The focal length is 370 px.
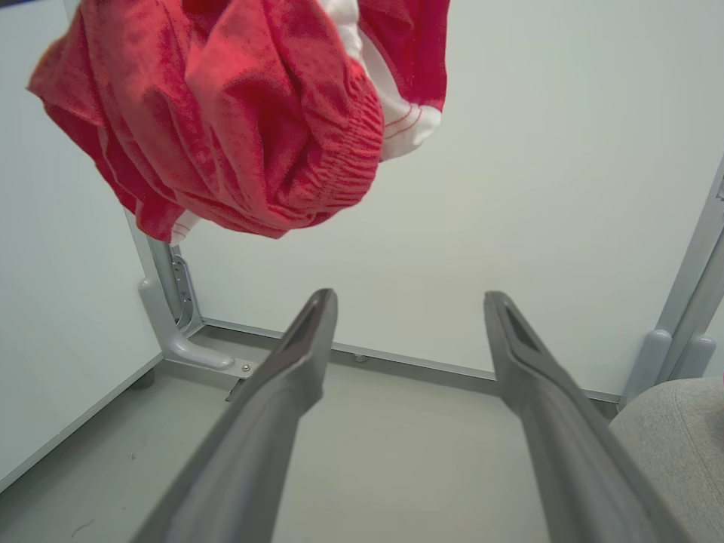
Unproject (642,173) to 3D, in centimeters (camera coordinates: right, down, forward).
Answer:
(37.7, -13.2, 45.9)

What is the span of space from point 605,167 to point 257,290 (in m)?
0.640

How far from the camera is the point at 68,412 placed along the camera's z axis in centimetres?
59.1

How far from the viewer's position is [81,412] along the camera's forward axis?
0.611 metres

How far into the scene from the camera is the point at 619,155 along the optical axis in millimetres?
459

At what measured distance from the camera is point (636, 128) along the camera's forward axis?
439 millimetres

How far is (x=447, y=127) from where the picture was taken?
0.514 meters

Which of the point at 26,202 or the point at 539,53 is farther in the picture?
the point at 26,202

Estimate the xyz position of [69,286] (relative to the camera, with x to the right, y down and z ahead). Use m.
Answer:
(-0.428, 0.022, 0.571)

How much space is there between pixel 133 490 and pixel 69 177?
0.473 metres

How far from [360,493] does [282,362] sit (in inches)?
22.46

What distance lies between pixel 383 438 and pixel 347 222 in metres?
0.380

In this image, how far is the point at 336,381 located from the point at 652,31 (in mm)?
747

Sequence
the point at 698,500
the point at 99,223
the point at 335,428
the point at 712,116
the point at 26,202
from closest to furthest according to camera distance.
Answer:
the point at 698,500
the point at 712,116
the point at 26,202
the point at 99,223
the point at 335,428

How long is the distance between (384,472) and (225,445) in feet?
1.968

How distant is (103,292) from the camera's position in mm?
620

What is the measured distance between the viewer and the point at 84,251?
585mm

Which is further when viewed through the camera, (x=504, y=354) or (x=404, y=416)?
(x=404, y=416)

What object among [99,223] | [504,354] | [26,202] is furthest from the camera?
[99,223]

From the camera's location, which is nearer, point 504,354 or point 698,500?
point 504,354

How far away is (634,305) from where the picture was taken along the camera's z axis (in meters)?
0.534

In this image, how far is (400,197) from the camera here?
584 millimetres

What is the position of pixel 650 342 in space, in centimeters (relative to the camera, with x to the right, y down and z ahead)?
(45.7, 11.3, 54.0)
